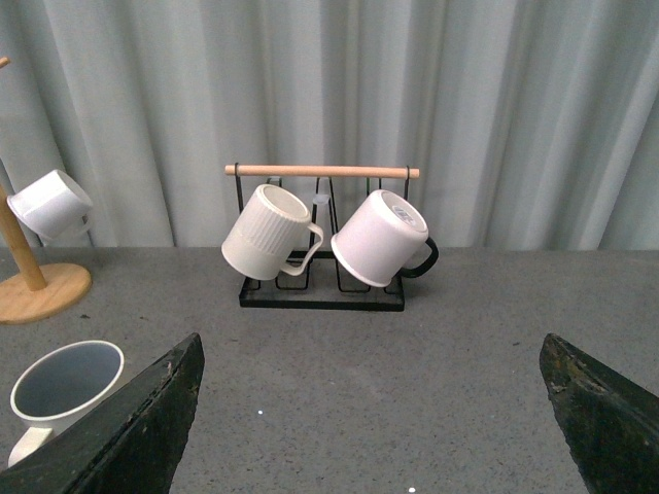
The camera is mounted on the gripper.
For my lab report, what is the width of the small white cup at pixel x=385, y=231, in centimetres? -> 11.1 cm
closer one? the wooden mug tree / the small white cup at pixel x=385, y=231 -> the small white cup
